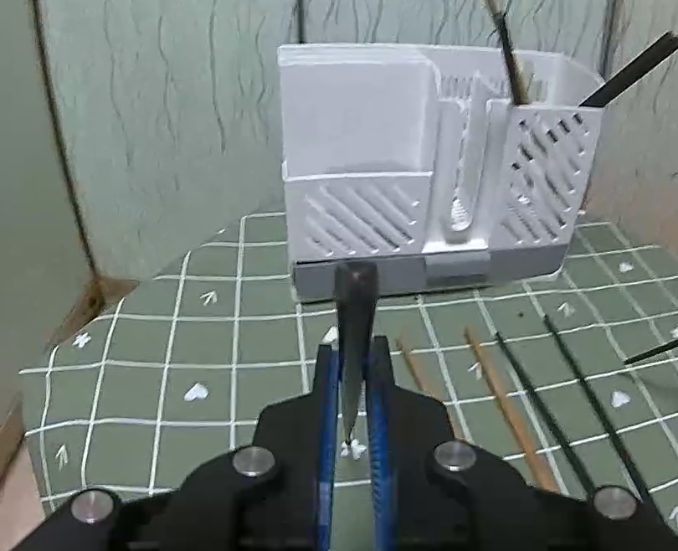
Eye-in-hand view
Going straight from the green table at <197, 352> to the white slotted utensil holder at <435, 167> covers 218 millimetres.
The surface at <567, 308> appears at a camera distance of 401 millimetres.
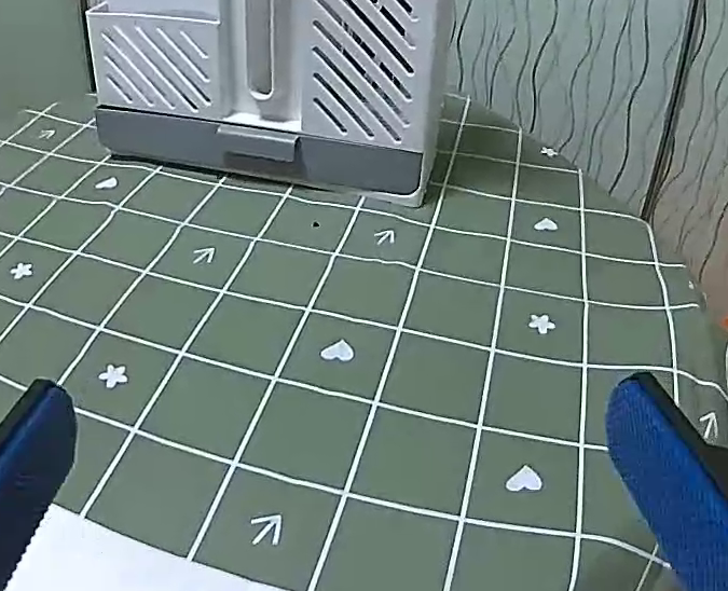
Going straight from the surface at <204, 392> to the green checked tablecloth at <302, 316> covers 68 millimetres.
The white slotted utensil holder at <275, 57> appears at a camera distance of 383 millimetres.
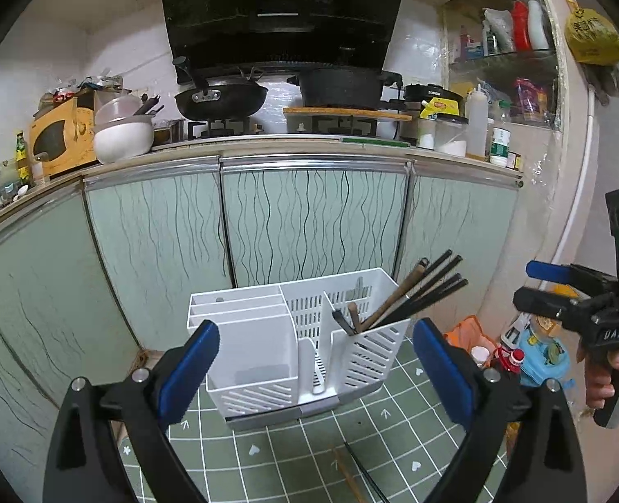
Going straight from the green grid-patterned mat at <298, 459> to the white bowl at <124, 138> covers 751 millimetres.
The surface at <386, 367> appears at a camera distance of 304 millimetres.
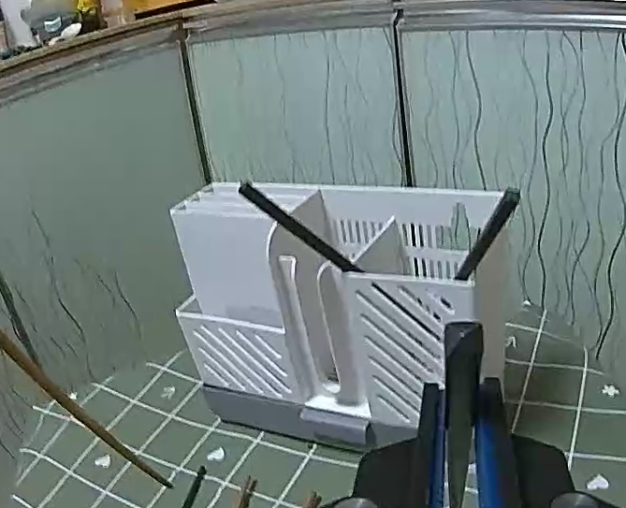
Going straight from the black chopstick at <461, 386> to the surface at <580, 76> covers 561 millimetres.
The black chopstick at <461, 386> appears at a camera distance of 112 millimetres.
